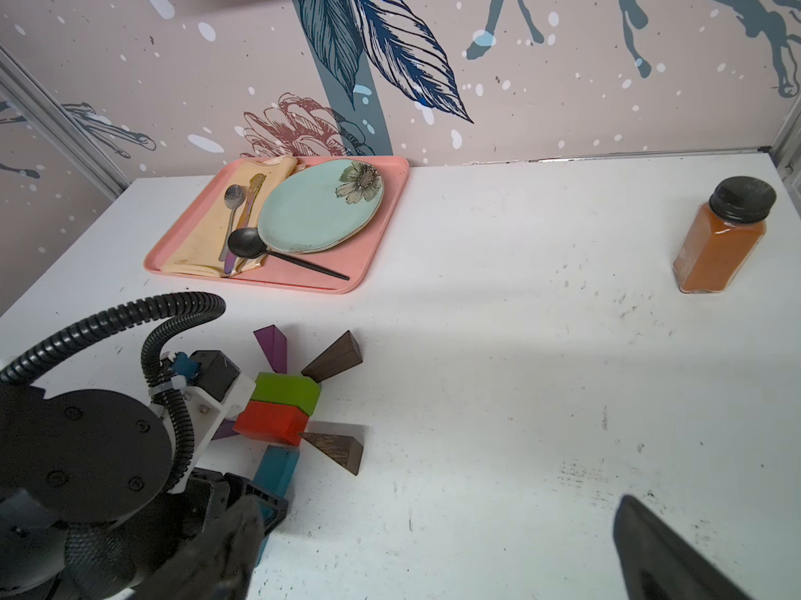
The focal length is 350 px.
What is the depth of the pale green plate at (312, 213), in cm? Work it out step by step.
Physical size: about 19.8 cm
Edges: (260, 237), (381, 176)
Apparent size = sqrt((381 - 260)^2 + (237 - 176)^2) = 136 px
Distance from the camera = focal length * physical size / apparent size = 350 * 19.8 / 136 = 51.0 cm
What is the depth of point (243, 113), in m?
0.607
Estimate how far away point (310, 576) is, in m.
0.294
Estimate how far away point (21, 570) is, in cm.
13.6
